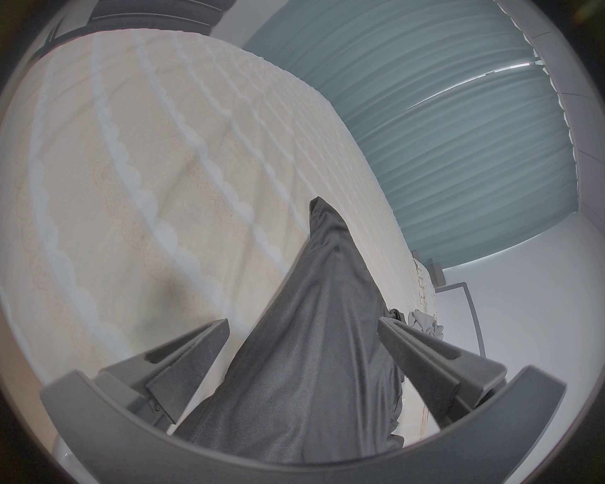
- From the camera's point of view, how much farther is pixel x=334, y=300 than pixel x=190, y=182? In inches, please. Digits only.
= 3.8
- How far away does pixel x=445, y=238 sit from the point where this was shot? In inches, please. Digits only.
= 53.7
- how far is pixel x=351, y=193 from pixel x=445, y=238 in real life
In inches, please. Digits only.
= 64.3
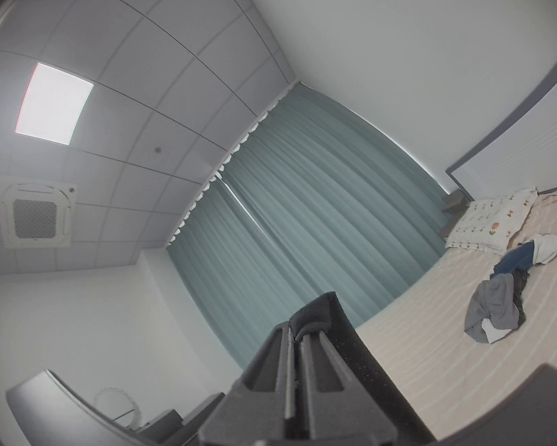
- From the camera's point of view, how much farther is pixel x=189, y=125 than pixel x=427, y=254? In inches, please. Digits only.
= 14.0
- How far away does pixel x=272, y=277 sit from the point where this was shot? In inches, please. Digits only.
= 79.2
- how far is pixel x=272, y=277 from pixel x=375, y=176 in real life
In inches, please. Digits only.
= 61.5
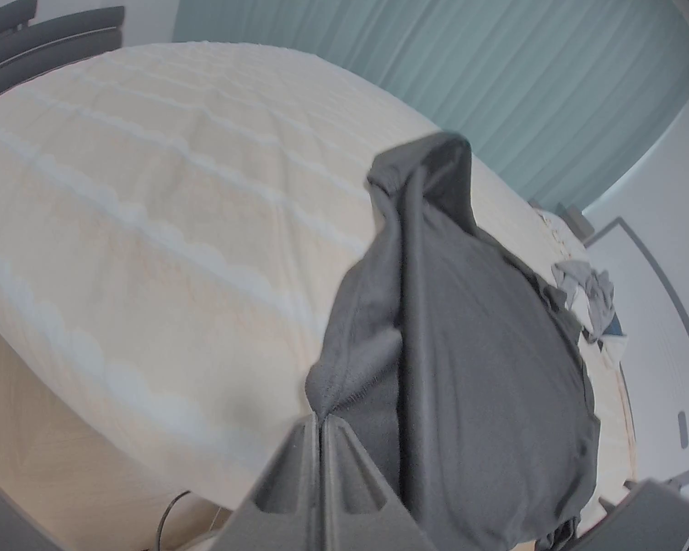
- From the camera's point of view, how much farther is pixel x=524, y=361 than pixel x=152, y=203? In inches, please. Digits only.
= 3.8
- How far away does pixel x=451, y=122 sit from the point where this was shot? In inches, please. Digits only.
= 51.3
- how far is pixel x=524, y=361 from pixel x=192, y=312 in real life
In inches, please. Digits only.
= 11.9
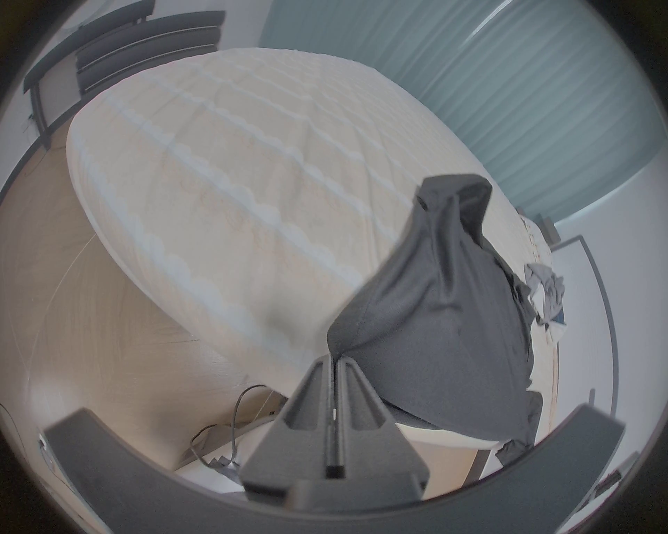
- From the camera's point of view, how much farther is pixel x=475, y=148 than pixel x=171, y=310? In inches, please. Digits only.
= 36.6
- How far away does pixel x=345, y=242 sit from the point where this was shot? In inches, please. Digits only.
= 6.4
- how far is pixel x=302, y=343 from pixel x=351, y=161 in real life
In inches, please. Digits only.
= 8.4
